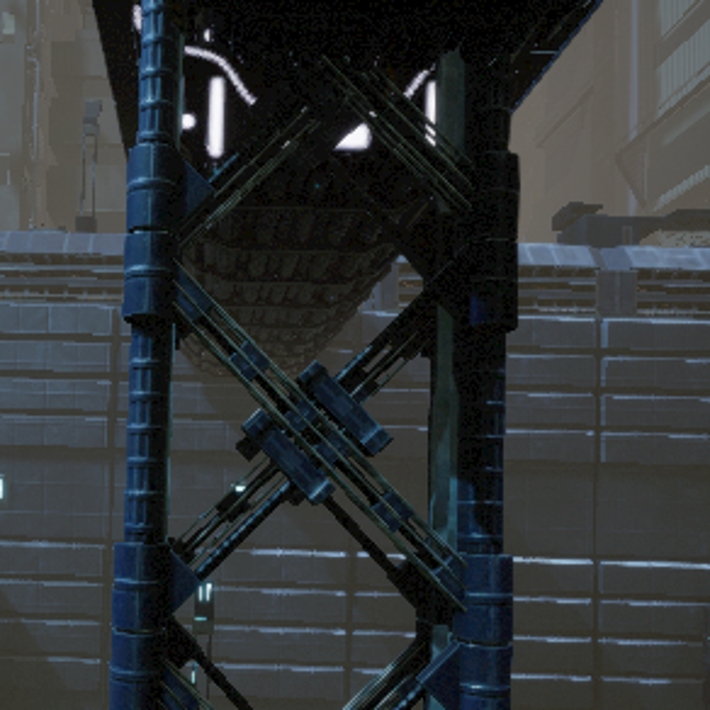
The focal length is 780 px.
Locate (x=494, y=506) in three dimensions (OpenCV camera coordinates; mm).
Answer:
(997, 1165, 6050)

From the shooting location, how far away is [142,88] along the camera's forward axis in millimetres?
6188

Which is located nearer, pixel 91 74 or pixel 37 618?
pixel 37 618

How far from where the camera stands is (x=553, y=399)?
68.1 ft

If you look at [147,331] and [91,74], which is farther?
[91,74]

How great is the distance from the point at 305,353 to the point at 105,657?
360 inches

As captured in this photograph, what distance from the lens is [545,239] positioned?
210 feet

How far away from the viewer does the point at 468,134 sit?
22.2 ft

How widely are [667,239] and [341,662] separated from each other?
37.0m

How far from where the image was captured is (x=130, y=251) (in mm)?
5840

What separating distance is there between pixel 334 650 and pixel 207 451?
5.80 m

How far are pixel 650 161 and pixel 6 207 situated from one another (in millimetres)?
37564

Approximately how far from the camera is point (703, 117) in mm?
47805

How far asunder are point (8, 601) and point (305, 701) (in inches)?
305

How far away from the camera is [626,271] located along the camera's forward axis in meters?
22.2

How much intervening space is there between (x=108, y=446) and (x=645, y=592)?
13.6 metres

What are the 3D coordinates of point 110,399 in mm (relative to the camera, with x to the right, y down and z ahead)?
(-6076, 1102, 18628)

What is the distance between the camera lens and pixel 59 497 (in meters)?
18.1

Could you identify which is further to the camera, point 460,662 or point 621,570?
point 621,570

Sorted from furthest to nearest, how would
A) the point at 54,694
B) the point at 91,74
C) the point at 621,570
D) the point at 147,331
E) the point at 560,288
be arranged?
1. the point at 91,74
2. the point at 560,288
3. the point at 621,570
4. the point at 54,694
5. the point at 147,331

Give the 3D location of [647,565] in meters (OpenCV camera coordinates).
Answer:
(6.95, 5.30, 20.43)

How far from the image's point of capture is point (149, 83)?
20.2 ft

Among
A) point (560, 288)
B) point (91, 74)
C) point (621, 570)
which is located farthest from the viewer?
point (91, 74)
